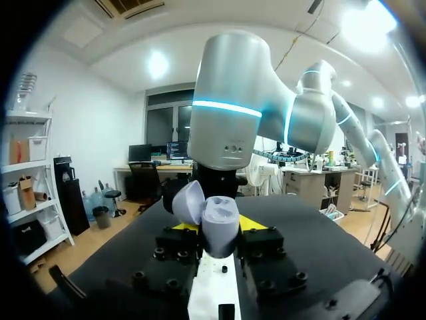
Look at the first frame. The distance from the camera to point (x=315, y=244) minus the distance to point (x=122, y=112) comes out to -2.10 meters.
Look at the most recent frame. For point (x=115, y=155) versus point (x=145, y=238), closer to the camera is point (x=145, y=238).
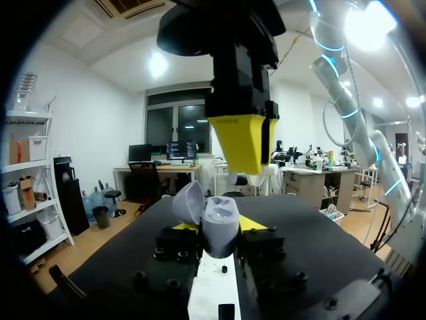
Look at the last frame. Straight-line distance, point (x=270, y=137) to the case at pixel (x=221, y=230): 0.07 meters.
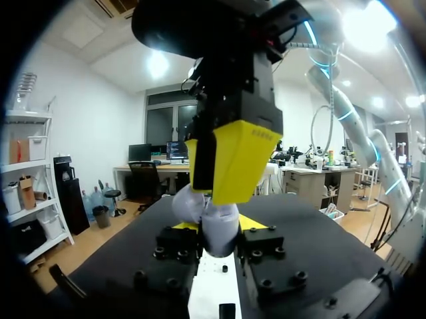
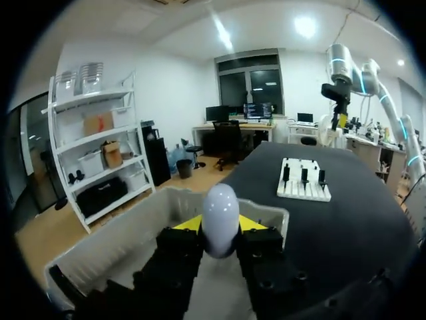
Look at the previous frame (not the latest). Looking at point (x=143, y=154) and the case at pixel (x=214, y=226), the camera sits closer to the case at pixel (x=214, y=226).
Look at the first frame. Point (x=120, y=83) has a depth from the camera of 2.03 meters.
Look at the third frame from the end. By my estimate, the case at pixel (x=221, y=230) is 0.08 meters from the camera.
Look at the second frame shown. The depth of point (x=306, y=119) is 2.44 meters.
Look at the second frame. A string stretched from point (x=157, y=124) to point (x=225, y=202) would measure 3.39 meters.
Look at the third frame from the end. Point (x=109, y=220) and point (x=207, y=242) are 2.16 meters apart.
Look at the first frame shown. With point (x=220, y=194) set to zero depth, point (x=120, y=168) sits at 1.94 meters.
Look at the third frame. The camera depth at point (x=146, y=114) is 2.99 meters.
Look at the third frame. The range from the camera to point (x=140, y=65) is 1.71 meters.
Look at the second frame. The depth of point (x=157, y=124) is 3.02 meters.
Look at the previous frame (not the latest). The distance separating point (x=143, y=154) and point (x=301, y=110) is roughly 3.38 meters.
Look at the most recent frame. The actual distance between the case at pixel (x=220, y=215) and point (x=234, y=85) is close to 3.67 meters.
